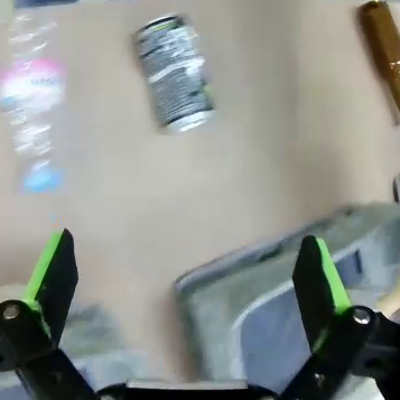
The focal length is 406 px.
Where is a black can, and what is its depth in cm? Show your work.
Pixel: (175, 73)
Endpoints: (145, 82), (204, 64)
Span in the image = √((204 − 145)² + (82 − 64)²) = 62 px
Actual span ≈ 6.4 cm
Distance = focal length × actual span / span in the image = 406 × 6.4 / 62 = 41.9 cm
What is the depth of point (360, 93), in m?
0.532
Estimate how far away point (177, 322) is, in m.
0.396
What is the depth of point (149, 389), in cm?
7.4
